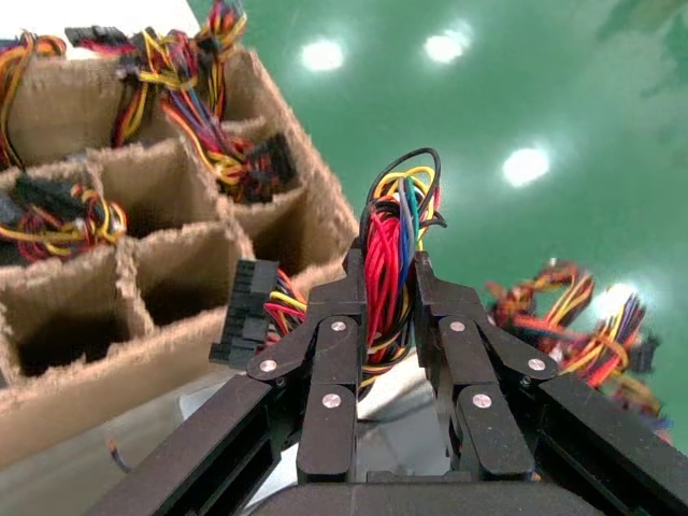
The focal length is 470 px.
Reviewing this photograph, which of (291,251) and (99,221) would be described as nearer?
(99,221)

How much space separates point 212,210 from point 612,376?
377 millimetres

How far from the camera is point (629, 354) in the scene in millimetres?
370

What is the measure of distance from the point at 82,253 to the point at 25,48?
17.1cm

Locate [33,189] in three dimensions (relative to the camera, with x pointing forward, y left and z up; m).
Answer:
(0.368, 0.240, 0.053)

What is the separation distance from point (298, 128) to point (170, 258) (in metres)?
0.18

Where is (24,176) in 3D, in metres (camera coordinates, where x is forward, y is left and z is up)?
(0.367, 0.247, 0.063)

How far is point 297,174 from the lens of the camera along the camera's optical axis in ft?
1.57

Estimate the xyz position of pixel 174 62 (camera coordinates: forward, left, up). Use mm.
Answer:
(418, 149, 172)

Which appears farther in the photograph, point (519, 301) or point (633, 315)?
point (519, 301)

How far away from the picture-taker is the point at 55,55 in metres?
0.42

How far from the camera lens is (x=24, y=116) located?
423mm

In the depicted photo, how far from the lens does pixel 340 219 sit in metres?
0.45

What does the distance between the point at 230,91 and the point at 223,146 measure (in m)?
0.09

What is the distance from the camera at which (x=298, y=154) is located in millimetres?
474

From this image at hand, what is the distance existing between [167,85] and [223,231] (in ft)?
0.47

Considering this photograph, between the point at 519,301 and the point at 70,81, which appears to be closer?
the point at 70,81

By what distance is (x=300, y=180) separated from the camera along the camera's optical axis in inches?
18.81

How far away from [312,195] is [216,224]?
99 mm

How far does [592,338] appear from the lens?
38.3 centimetres

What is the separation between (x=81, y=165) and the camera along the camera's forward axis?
1.297 ft
